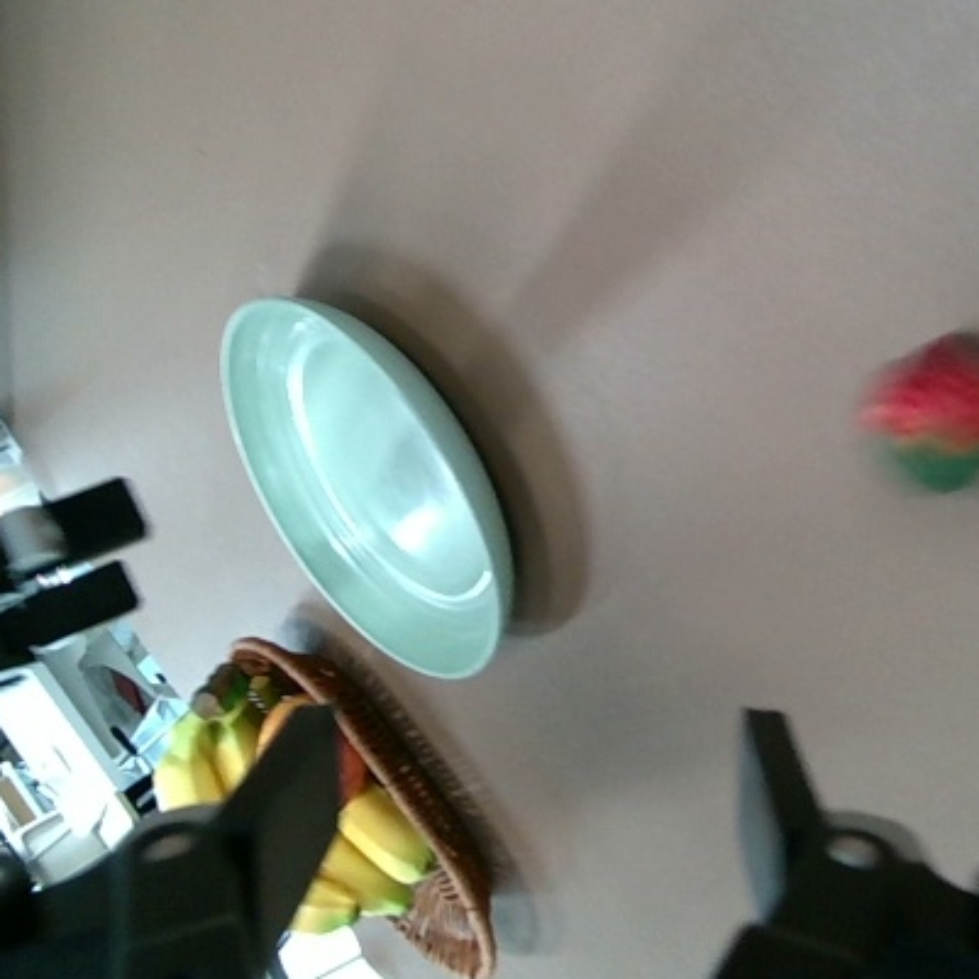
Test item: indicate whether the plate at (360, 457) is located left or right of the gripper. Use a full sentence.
Relative to my fingers, the plate at (360, 457) is on my left.

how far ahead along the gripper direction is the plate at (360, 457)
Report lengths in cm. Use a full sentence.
The forward distance from the fingertips along the approach axis to the plate at (360, 457) is 30.8cm.

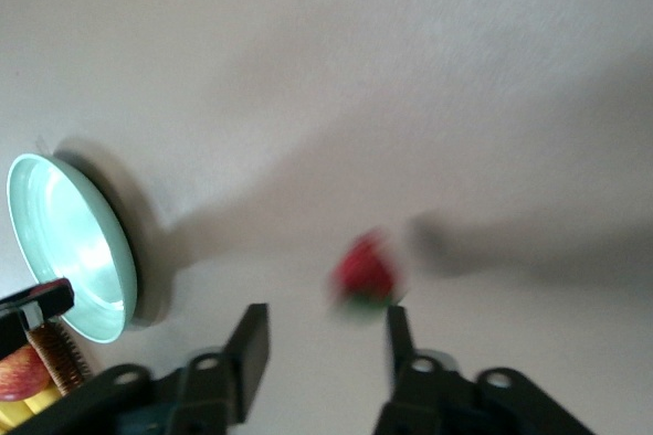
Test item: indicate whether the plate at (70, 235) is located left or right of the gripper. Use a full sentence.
Relative to my fingers, the plate at (70, 235) is on my left.

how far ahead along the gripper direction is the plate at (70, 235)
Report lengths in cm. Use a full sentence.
The forward distance from the fingertips along the approach axis to the plate at (70, 235) is 28.7cm.

